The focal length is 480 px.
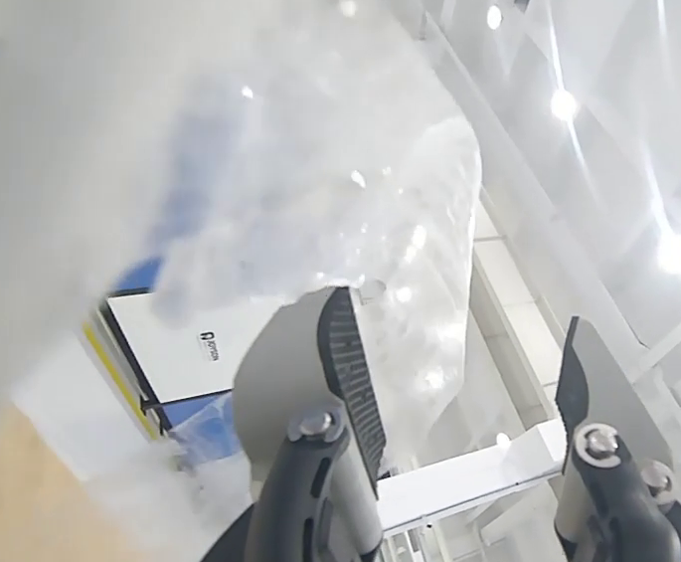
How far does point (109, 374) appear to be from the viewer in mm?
3420

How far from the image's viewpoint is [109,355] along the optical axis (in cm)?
348.9

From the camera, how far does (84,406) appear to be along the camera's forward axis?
9.274ft

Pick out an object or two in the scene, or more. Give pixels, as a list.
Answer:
- box (16, 561)

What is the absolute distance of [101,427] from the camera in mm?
3064
